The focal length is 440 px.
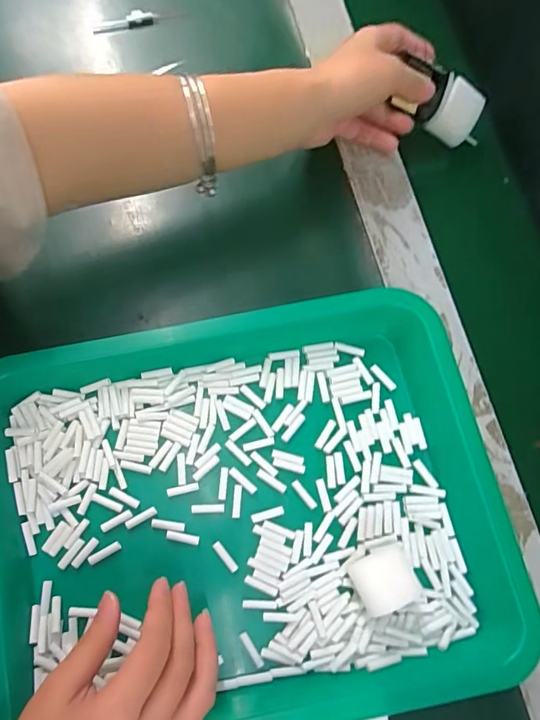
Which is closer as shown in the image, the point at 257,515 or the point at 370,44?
the point at 257,515

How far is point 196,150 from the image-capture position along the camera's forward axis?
0.315 meters

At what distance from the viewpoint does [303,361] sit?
33.5 centimetres

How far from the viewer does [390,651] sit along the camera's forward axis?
258mm

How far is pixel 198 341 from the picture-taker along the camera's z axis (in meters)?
0.304

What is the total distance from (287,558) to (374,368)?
15.2 centimetres

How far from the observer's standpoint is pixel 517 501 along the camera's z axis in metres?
0.324

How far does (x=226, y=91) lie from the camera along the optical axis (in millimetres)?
324

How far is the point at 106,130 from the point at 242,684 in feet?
1.144

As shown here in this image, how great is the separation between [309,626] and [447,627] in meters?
0.089

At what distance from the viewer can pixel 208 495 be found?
285 mm

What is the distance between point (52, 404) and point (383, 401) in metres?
0.238

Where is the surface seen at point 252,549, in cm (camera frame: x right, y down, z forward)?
(-1.3, 13.2, 27.6)

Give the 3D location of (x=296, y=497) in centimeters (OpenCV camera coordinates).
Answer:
(1.6, 10.0, 29.4)

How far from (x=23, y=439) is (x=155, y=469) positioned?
0.093m

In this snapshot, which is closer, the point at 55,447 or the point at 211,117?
the point at 55,447

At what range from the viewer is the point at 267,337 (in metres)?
0.319

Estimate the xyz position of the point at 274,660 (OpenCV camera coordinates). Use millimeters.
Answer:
(2, 196, 251)

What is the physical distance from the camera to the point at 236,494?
0.287 metres

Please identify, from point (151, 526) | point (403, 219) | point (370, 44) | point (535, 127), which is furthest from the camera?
point (535, 127)

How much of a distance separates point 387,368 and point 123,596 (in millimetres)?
247

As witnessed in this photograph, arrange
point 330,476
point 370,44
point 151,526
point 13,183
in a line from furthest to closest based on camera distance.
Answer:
1. point 370,44
2. point 330,476
3. point 151,526
4. point 13,183
